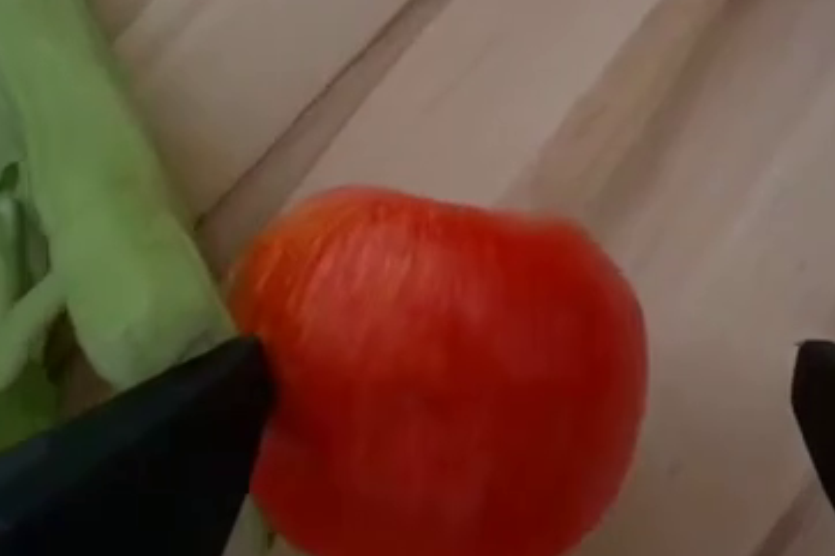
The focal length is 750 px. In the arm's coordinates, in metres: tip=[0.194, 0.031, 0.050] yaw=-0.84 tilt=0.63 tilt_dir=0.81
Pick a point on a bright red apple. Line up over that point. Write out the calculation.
Bright red apple: at (437, 384)
Where the gripper would land: (545, 382)
Gap right in the picture ≈ -0.016 m
Gap up in the picture ≈ -0.001 m
Picture right, in the arm's axes = (cos(yaw), sin(yaw)) = (cos(-0.84), sin(-0.84)) = (0.667, -0.745)
Picture up, in the arm's axes = (-sin(yaw), cos(yaw)) = (0.745, 0.667)
Move = gap right * picture right + gap up * picture up = -0.016 * (0.667, -0.745) + (-0.001) * (0.745, 0.667) = (-0.011, 0.011) m
New position = tip + move = (0.194, 0.031) + (-0.011, 0.011) = (0.183, 0.042) m
Length of the move = sqrt((-0.011)^2 + 0.011^2) = 0.016 m
Lined up already (within 0.02 m)? 0.016 < 0.02, so yes
